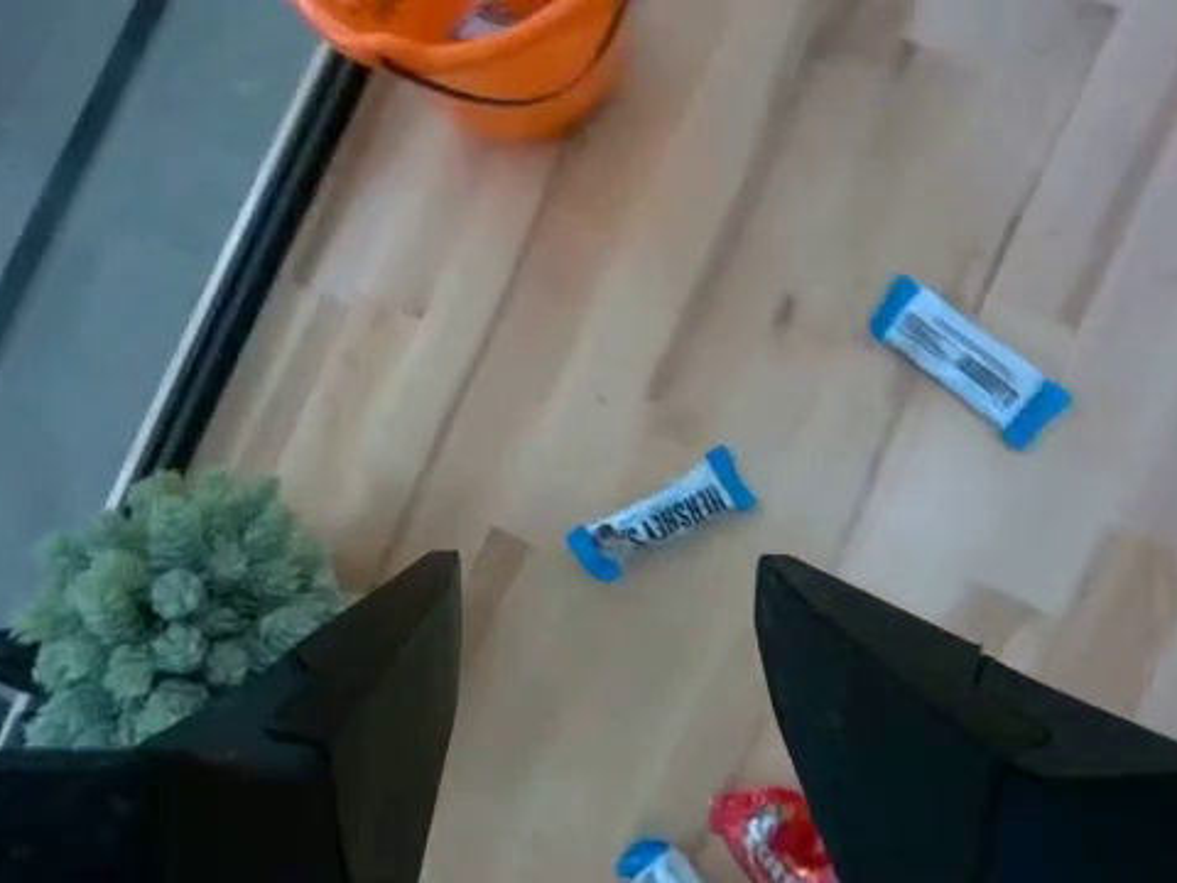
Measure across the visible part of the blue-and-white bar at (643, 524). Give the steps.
Physical span ≈ 9.1 cm
Edge pixels: (577, 559), (740, 474)
Apparent span = √((740 - 577)² + (559 - 474)²) = 184 px
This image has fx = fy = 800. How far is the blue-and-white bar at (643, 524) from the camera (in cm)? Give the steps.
Distance from the camera = focal length · physical span / apparent span = 800 · 9.1 / 184 = 39.6 cm
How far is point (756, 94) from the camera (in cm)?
41.7
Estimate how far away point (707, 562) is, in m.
0.399
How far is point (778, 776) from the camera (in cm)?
38.2
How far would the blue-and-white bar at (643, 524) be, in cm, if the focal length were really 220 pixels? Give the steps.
Distance from the camera = focal length · physical span / apparent span = 220 · 9.1 / 184 = 10.9 cm
